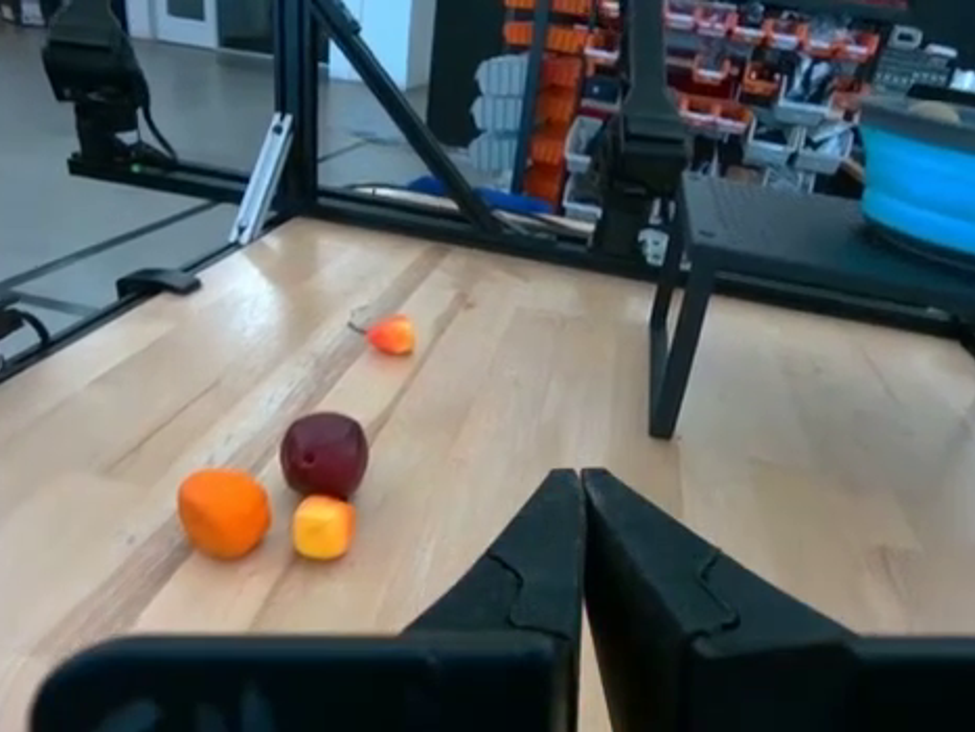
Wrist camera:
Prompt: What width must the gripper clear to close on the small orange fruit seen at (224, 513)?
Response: Around 1.6 inches across.

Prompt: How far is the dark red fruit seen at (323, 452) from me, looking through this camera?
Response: It's 13.3 inches away.

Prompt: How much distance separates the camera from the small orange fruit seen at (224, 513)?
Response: The camera is 11.9 inches from the small orange fruit seen at (224, 513).

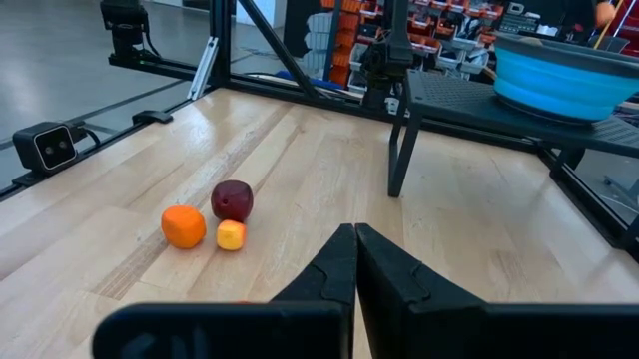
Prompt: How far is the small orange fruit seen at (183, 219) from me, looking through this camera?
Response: It's 11.9 inches away.

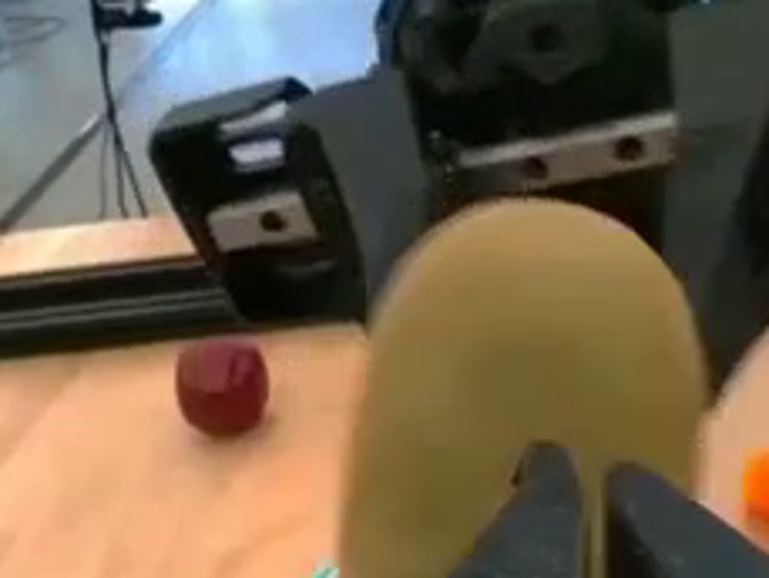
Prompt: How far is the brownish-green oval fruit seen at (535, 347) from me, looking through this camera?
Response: It's 5.0 inches away.

